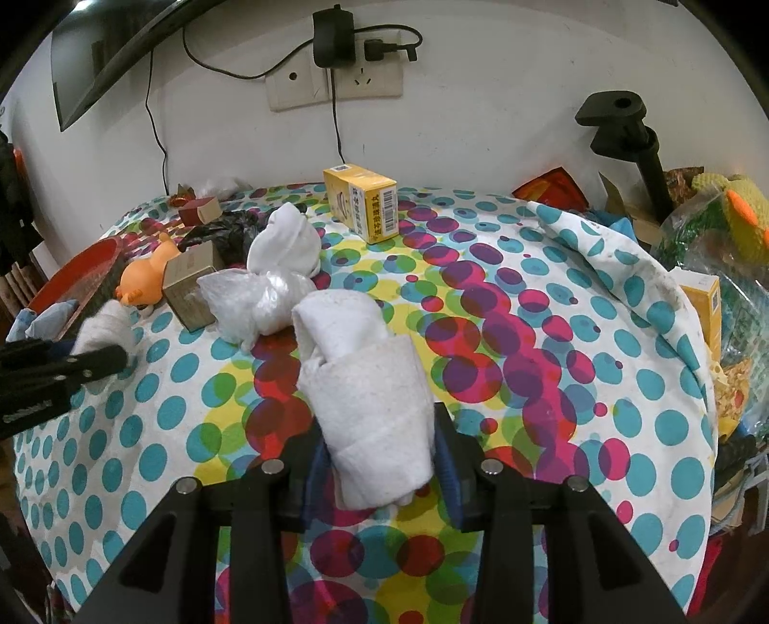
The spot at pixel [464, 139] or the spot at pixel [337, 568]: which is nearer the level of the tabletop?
The spot at pixel [337, 568].
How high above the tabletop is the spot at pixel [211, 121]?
Approx. 131 millimetres.
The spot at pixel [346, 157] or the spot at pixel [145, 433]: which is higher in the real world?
The spot at pixel [346, 157].
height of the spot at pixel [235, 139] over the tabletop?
Approx. 89 millimetres.
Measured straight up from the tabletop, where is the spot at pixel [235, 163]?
Approx. 50 millimetres.
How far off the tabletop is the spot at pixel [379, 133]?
Approx. 68 millimetres.
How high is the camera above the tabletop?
Approx. 130 millimetres.
